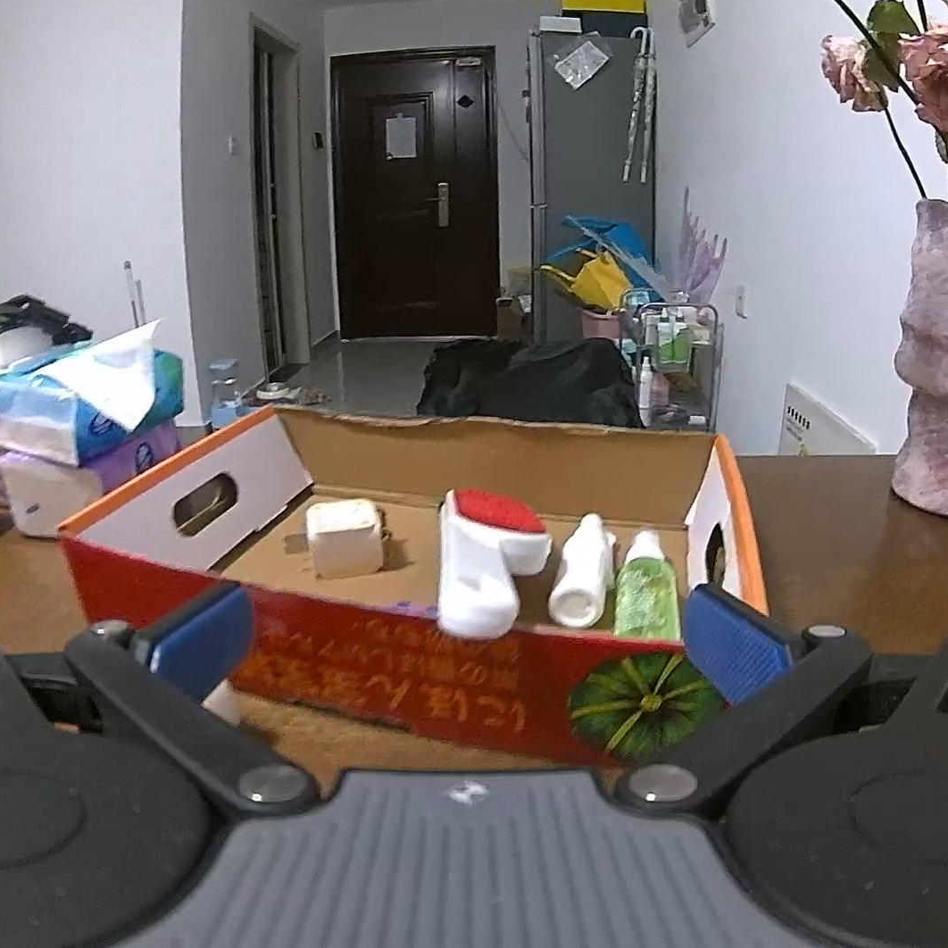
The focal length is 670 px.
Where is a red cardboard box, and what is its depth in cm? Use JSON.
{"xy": [327, 659], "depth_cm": 25.3}
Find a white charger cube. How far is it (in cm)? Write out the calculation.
Position in the image: (342, 538)
Opposite edges: (307, 543), (387, 533)
Apparent size = sqrt((387 - 307)^2 + (543 - 533)^2) = 81 px
Physical size: about 4.7 cm
Depth = focal length * physical size / apparent size = 670 * 4.7 / 81 = 38.9 cm
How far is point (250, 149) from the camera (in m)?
3.099
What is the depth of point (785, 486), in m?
0.494
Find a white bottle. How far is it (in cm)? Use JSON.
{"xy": [583, 574], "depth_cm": 33.3}
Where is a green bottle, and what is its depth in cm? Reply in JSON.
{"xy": [645, 587], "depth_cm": 31.3}
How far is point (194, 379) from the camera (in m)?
2.635
